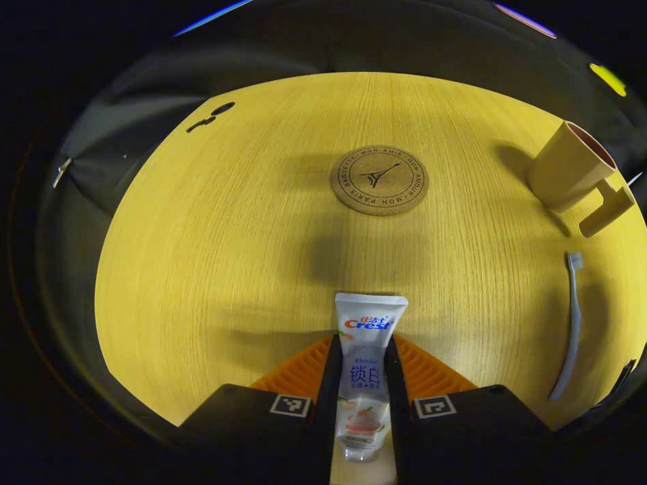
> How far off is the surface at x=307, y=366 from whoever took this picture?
0.099 meters or so.
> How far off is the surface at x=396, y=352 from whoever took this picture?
0.108 meters or so.
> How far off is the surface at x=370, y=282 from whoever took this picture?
0.144 meters or so.
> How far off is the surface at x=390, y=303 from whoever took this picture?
0.126 meters or so.
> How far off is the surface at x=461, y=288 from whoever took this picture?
0.128 meters or so.
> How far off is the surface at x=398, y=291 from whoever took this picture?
0.138 meters or so.
